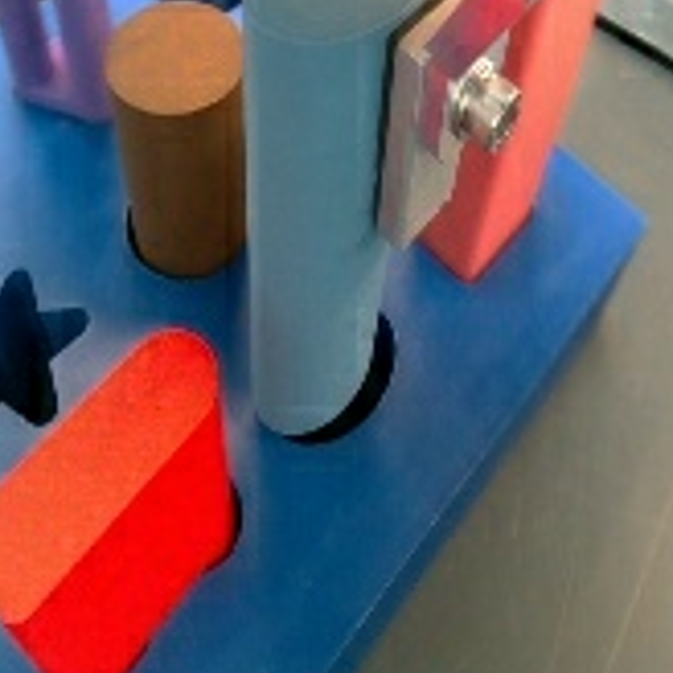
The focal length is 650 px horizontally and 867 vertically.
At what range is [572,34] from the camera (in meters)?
0.17

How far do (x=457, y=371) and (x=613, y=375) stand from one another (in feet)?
0.32

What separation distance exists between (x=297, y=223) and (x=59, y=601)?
7.0 centimetres

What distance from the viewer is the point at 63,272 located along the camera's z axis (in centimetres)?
20.3

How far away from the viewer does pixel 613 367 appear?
265mm

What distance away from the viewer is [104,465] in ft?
0.40

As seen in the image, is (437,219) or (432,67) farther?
(437,219)

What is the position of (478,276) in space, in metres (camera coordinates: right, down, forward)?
(0.047, -0.015, 0.216)

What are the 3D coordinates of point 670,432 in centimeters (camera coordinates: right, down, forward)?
(12.9, 2.8, 25.3)

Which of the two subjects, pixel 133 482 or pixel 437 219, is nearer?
pixel 133 482

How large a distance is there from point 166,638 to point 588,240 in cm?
16.8

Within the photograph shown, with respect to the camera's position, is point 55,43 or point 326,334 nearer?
point 326,334

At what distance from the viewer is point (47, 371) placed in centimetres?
22.1

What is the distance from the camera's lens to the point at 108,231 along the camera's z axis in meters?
0.21

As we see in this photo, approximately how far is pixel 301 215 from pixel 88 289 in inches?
3.95

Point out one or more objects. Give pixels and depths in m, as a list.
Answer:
- post (334, 182): 0.126 m

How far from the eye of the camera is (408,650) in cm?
21.1

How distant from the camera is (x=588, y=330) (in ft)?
0.81
